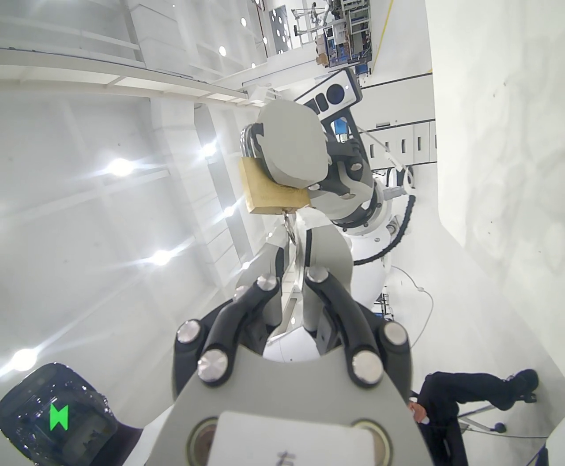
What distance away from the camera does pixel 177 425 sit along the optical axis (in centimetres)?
4.7

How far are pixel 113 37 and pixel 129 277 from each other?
3.509 m

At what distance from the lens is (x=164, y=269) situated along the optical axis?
352.9 cm

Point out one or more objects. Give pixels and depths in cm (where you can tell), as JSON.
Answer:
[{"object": "small silver key", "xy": [288, 223]}, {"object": "padlock", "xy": [265, 194], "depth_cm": 12.2}]

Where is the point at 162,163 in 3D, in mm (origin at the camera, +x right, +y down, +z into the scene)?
(-2175, -1005, 3507)

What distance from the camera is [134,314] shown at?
10.284 feet

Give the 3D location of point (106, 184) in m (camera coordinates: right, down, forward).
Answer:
(-2.626, -0.549, 2.845)

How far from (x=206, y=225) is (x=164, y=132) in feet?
5.755

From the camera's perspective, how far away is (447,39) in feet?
1.016

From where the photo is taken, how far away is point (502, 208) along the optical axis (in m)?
0.245

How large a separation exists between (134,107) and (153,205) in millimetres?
1569

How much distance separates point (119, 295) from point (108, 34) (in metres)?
3.764

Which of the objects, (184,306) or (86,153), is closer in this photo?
(86,153)

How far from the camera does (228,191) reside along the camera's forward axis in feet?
14.925

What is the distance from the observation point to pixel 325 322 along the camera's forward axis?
3.32 inches

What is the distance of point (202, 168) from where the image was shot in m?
4.013

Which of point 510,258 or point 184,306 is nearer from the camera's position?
point 510,258

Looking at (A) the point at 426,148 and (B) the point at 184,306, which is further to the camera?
(B) the point at 184,306
